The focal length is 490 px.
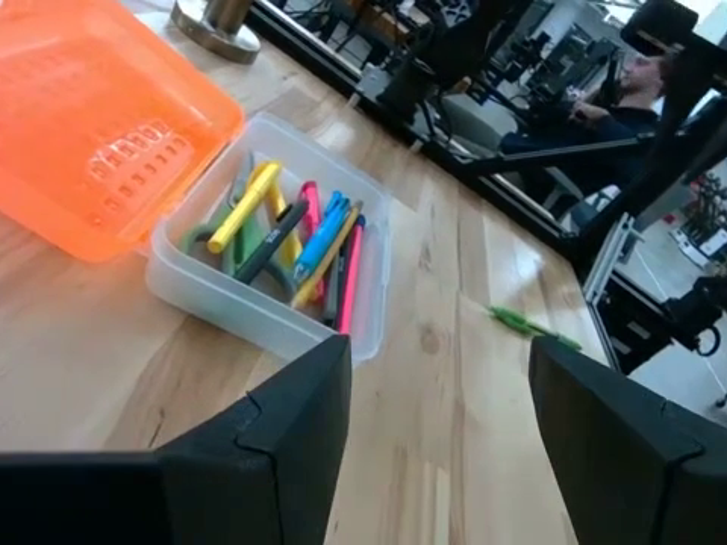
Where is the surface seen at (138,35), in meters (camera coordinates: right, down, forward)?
(-0.165, -0.175, 0.376)

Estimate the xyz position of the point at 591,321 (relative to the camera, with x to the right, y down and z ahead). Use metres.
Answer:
(0.298, 0.064, 0.618)

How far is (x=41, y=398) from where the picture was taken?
0.199 m

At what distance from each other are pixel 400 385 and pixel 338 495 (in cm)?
9.7

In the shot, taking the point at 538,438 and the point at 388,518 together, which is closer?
the point at 388,518

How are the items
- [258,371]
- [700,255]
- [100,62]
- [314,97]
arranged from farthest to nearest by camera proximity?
1. [700,255]
2. [314,97]
3. [100,62]
4. [258,371]

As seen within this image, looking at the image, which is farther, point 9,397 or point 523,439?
point 523,439

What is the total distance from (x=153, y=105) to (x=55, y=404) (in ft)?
0.837

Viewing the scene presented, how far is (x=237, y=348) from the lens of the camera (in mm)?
269

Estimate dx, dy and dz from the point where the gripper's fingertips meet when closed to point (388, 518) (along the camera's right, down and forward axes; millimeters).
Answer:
(-6, 104, 136)

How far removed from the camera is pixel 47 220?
0.235 m

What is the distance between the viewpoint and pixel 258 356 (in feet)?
0.897

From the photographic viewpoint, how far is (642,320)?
78.9 centimetres

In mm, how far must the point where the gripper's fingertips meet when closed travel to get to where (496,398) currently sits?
286

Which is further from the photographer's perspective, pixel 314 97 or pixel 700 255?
pixel 700 255

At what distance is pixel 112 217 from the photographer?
0.920 feet

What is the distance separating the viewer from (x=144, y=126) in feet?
1.169

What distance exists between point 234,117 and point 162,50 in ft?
0.223

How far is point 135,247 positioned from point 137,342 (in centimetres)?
5.7

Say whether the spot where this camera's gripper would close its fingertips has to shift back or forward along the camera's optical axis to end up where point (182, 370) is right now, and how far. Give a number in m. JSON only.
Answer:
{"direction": "forward", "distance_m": 0.134}

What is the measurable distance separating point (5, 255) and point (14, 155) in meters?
0.064

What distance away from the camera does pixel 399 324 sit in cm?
37.0

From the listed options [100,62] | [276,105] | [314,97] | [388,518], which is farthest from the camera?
[314,97]

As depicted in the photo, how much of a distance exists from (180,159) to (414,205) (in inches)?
10.65

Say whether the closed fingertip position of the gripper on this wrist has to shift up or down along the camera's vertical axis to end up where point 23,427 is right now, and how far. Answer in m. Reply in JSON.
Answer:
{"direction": "down", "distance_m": 0.037}

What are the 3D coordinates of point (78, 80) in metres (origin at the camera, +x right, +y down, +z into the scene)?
(-0.186, -0.126, 0.337)

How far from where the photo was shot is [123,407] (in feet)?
0.701
